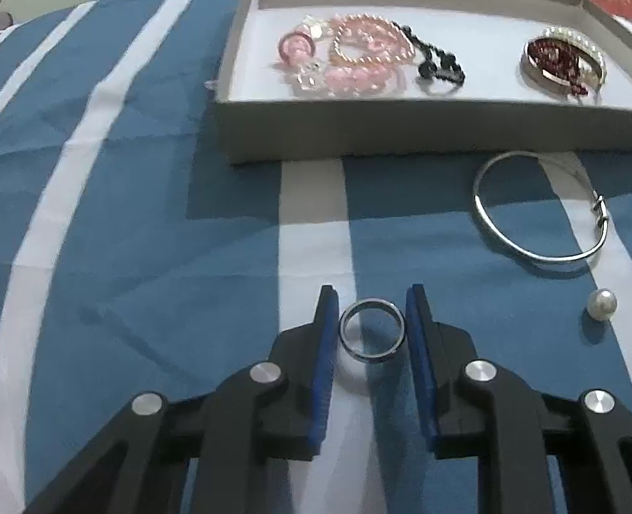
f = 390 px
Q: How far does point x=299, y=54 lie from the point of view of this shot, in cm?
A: 20.7
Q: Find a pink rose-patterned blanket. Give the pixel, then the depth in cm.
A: not in this picture
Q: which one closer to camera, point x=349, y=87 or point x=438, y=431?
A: point x=438, y=431
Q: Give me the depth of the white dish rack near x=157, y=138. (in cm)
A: white dish rack not found
